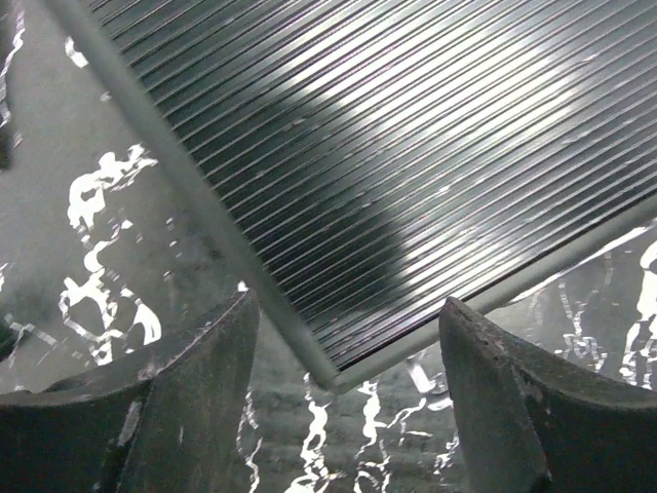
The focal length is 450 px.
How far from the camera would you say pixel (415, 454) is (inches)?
~11.2 in

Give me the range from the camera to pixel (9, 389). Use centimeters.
~26.1 cm

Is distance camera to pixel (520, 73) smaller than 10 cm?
No

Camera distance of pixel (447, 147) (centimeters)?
~16.7 cm

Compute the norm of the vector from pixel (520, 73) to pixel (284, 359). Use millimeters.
~191 mm

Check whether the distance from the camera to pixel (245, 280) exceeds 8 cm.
Yes

